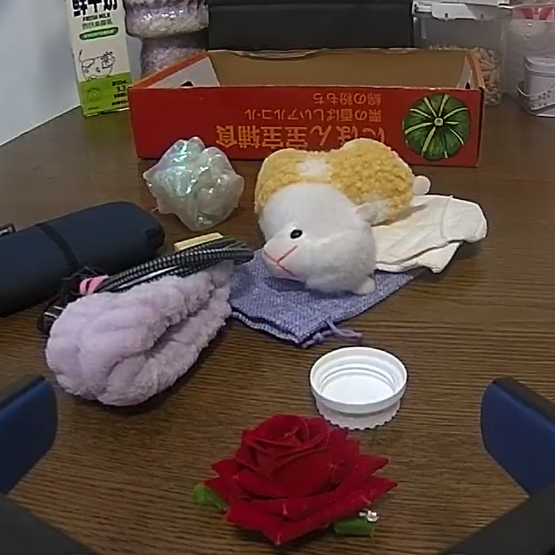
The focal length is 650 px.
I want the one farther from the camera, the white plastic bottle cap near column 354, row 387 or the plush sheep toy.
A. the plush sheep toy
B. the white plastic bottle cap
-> A. the plush sheep toy
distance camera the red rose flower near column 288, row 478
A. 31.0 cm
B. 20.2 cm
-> B. 20.2 cm
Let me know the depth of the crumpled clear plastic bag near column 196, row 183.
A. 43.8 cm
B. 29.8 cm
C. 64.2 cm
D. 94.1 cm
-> A. 43.8 cm
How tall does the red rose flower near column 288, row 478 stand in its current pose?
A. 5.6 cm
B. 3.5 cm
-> B. 3.5 cm
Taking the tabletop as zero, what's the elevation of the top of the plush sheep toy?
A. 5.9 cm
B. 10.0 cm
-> A. 5.9 cm
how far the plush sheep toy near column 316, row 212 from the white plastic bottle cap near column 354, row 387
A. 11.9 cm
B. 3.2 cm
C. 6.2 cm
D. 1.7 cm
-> A. 11.9 cm
